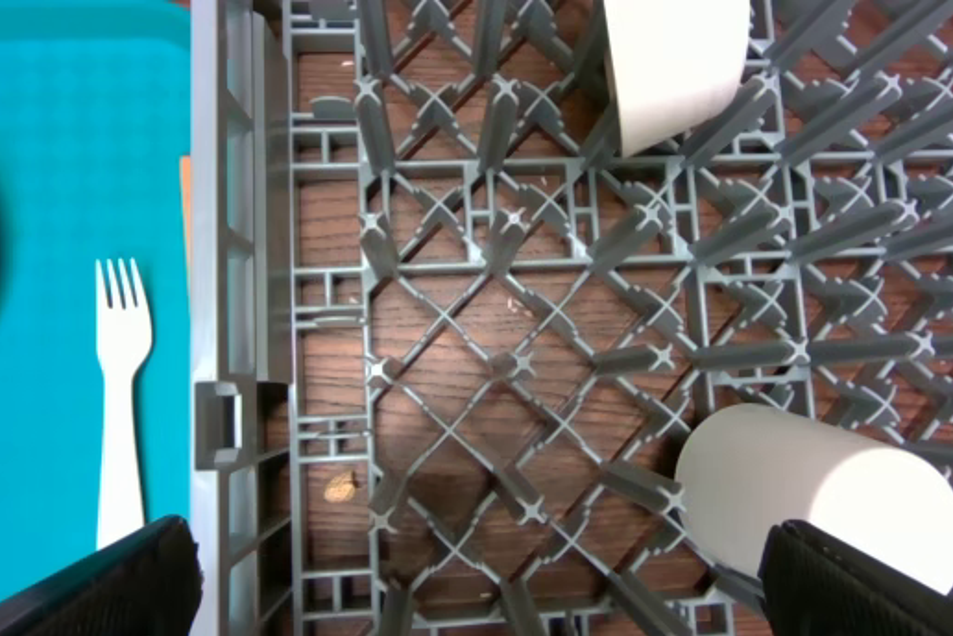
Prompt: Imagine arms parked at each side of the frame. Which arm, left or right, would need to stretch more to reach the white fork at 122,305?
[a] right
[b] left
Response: [a] right

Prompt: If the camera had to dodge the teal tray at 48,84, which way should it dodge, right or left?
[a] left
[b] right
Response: [b] right

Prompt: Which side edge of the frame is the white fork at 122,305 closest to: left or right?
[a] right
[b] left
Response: [b] left

